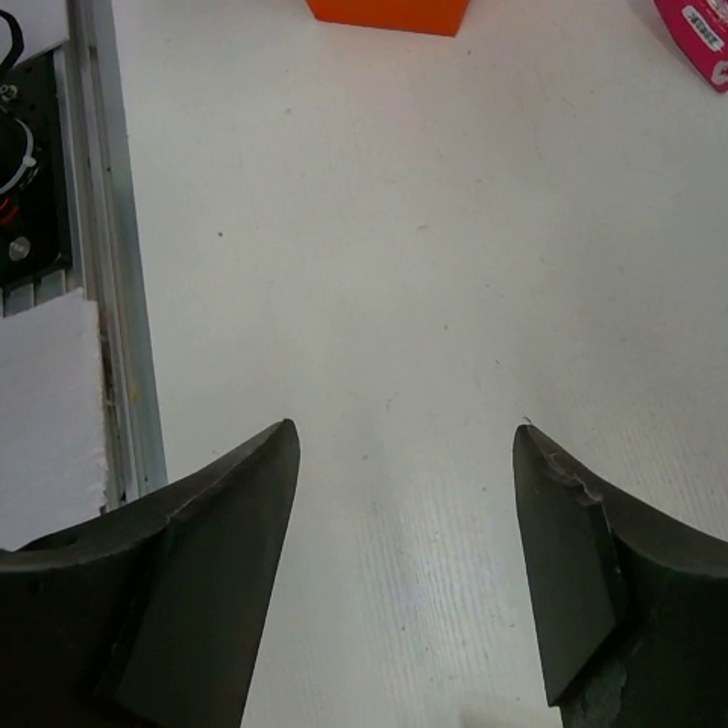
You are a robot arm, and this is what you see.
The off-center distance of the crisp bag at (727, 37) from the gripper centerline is 0.175m right.
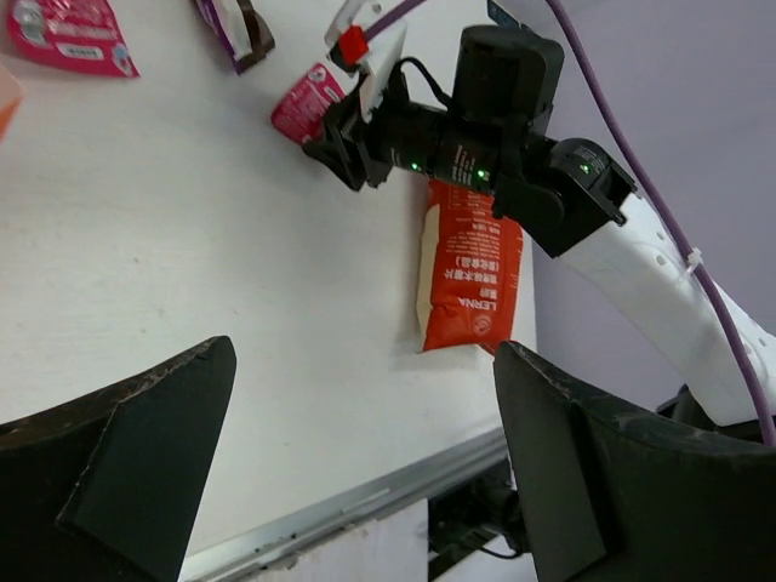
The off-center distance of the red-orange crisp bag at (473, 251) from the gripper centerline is 0.115m right.
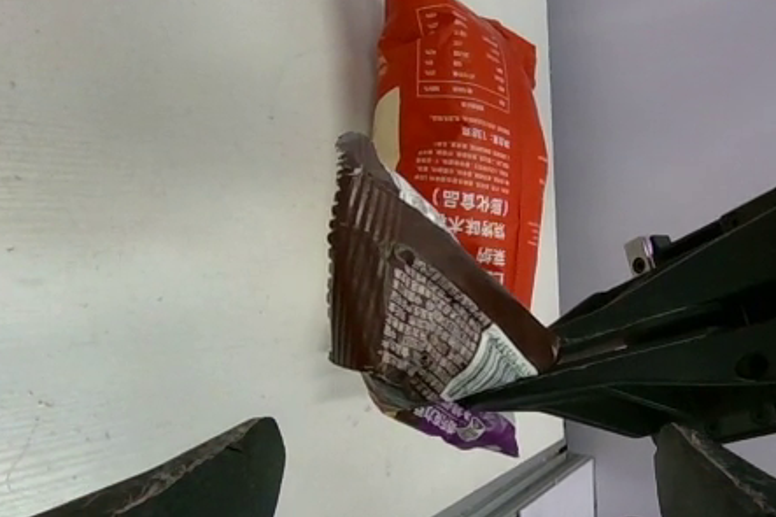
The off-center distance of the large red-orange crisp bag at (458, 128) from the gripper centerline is 0.017m left.
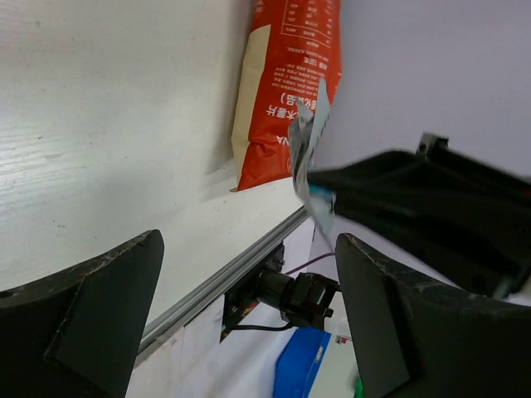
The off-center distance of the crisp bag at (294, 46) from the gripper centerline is 0.040m right.
